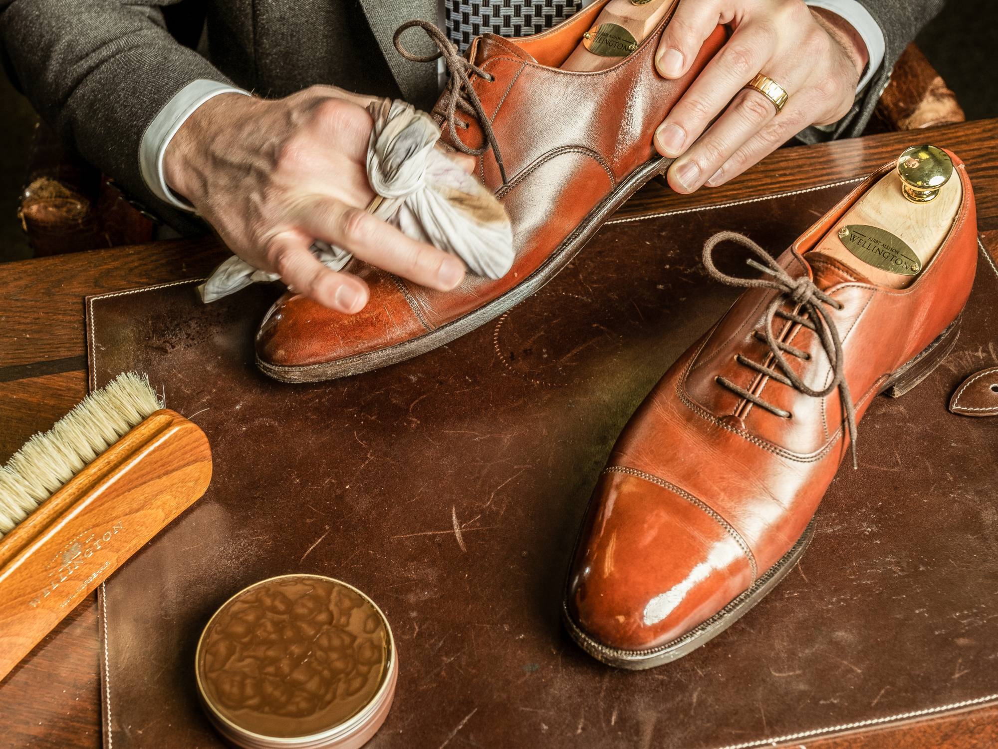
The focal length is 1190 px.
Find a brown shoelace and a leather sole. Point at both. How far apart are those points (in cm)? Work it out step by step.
Brown shoelace: pixel (799, 315), depth ~ 51.9 cm
Leather sole: pixel (487, 307), depth ~ 57.7 cm
Offset across the image ~ 13.7 cm
Depth offset = 57.7 - 51.9 = 5.8 cm
Distance = sqrt(offset across the image**2 + depth offset**2) = sqrt(13.7**2 + 5.8**2) = 14.9 cm
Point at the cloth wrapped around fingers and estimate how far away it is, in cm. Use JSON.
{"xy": [407, 204], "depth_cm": 52.4}
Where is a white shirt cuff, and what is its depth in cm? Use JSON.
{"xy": [169, 130], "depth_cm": 58.2}
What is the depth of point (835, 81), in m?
0.640
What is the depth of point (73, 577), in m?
0.479
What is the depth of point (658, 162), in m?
0.616
